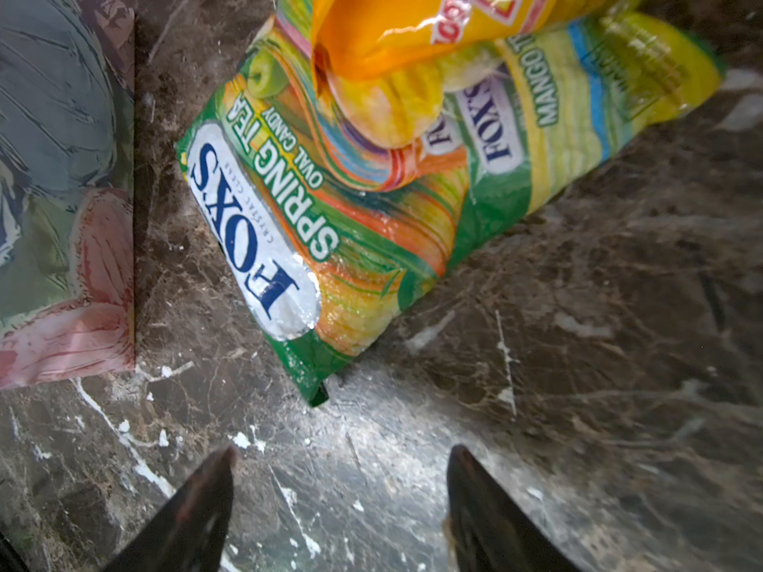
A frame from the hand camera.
| the fruit candy packet @ (345, 221) vertical alignment error from the gripper's centerline, hand camera | 0.058 m up. |
| gripper lateral delta to the fruit candy packet @ (345, 221) | 0.003 m to the right. |
| forward distance from the jaw tips along the approach axis to the fruit candy packet @ (345, 221) | 0.039 m. |
